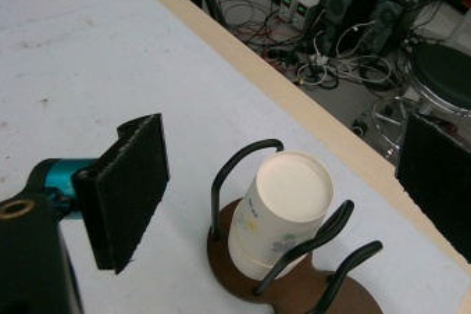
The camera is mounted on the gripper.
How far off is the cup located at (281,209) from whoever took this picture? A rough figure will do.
I'd estimate 19 centimeters.

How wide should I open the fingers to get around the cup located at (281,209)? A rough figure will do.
Best guess: 5 centimeters.

